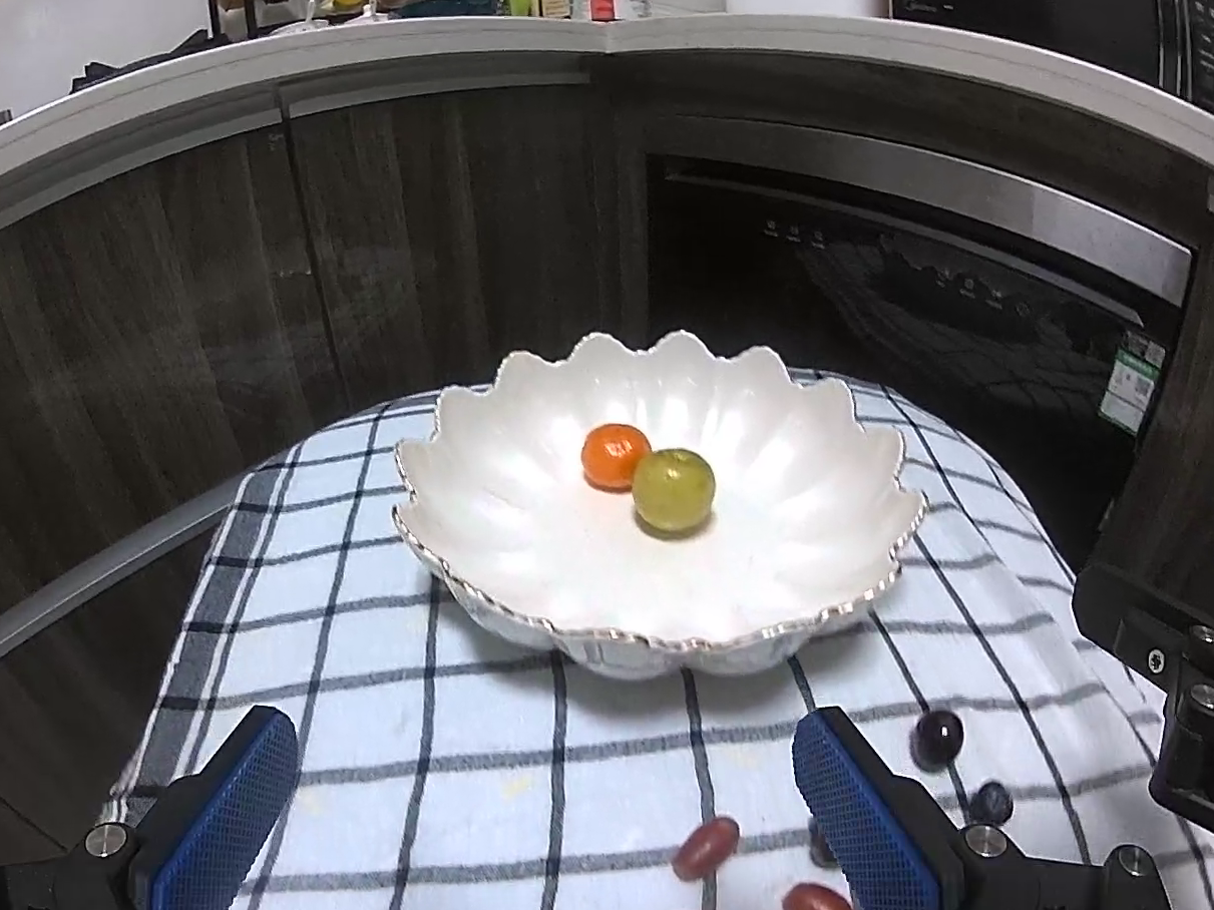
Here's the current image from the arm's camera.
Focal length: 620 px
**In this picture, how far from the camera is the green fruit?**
About 332 millimetres.

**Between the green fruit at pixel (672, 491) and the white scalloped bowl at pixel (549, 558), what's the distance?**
About 78 millimetres.

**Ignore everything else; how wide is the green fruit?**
About 46 millimetres.

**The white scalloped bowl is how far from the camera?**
About 348 millimetres.

